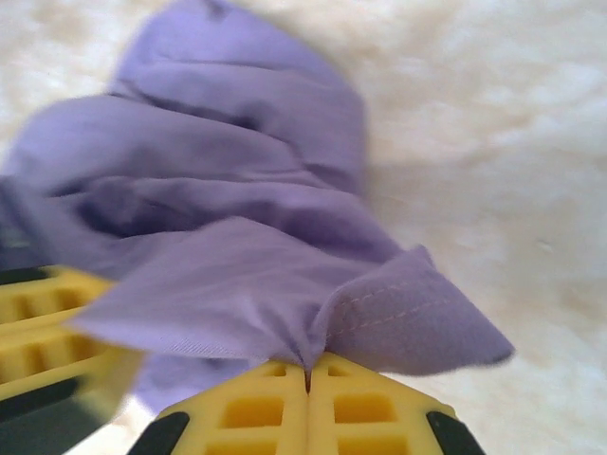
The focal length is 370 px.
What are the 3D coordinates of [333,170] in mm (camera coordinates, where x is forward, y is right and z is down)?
(227, 18, -37)

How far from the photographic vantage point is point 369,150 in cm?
25.8

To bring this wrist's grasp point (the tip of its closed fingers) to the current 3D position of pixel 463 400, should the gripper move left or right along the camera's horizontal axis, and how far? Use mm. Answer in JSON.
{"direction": "right", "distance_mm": 88}

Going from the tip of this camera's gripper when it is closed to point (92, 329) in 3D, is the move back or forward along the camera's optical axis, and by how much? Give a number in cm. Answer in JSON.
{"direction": "forward", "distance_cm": 2.2}

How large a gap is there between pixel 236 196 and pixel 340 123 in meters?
0.082

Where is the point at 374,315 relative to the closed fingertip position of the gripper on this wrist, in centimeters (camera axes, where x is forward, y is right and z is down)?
(1.1, 1.9, -1.2)

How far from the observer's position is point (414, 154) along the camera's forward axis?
24.6 cm

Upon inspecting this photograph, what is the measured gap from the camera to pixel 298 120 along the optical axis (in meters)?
0.231

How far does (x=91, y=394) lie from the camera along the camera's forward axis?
0.359 feet

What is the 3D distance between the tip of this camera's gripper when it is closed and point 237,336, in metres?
0.020

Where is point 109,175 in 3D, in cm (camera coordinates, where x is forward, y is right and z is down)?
(26.8, -14.0, -4.0)

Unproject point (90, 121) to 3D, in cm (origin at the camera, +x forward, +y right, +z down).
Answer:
(28.4, -16.4, -8.4)

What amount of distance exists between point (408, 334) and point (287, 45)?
0.220 metres

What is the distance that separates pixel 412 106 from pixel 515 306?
143 millimetres

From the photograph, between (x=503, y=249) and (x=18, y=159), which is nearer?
(x=503, y=249)

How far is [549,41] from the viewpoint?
23.4 cm

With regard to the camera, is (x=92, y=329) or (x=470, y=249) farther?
(x=470, y=249)

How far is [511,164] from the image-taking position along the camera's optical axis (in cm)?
22.5

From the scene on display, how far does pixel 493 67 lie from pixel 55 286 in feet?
0.886

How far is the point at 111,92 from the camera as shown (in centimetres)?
30.4

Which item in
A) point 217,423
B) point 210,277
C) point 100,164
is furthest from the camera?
point 100,164

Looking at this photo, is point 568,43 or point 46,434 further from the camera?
point 568,43

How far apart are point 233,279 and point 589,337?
7.51 inches

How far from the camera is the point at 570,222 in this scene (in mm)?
208

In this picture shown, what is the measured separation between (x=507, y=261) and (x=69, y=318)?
0.709 feet

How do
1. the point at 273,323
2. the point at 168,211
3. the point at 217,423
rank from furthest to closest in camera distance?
the point at 168,211 → the point at 273,323 → the point at 217,423

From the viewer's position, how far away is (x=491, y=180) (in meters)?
0.227
